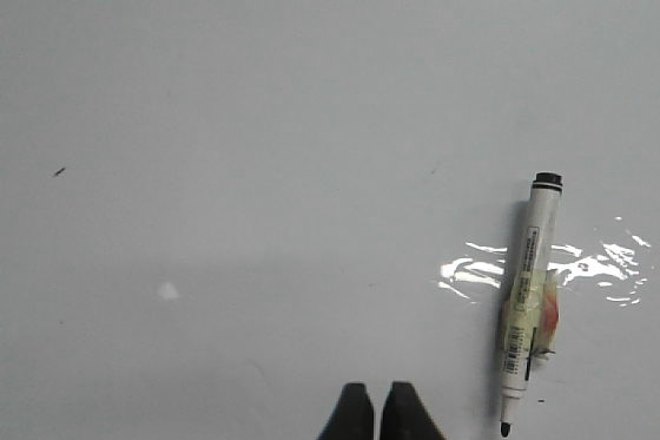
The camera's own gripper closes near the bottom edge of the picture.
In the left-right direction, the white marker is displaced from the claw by 78 millimeters right.
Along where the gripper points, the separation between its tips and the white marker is 171 millimeters.
